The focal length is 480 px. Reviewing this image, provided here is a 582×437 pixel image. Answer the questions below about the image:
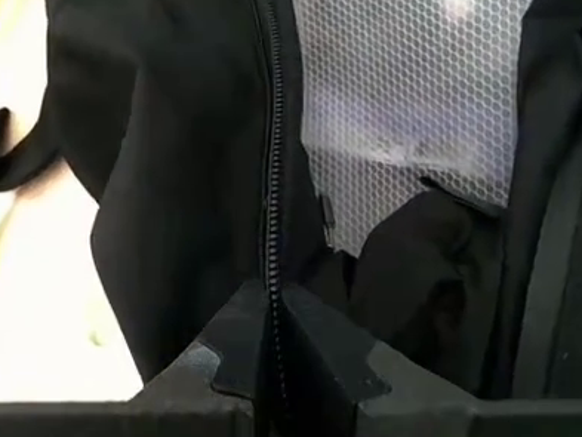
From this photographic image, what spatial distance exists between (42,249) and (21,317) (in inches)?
2.20

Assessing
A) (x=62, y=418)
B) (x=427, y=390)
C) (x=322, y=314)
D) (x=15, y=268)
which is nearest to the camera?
(x=62, y=418)

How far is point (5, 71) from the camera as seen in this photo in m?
0.425

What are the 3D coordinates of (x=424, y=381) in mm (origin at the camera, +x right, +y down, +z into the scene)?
(17, 21, 65)

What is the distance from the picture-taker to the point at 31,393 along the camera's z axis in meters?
0.333

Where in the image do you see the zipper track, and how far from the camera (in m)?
(273, 297), 0.097 m

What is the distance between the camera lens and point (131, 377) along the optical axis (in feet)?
1.006

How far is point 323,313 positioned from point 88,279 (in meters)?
0.294

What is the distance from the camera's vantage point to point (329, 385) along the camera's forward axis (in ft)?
0.226

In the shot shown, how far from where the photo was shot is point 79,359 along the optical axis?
325mm

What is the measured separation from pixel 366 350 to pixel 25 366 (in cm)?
35.5

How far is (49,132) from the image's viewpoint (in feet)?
1.226

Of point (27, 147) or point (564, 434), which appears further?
point (27, 147)

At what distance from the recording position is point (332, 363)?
2.72 inches

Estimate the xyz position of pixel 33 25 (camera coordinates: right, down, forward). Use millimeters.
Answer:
(-243, -182, 423)

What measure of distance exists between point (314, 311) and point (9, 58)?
469 millimetres

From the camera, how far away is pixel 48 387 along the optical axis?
32.9cm

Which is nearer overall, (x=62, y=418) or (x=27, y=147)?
(x=62, y=418)
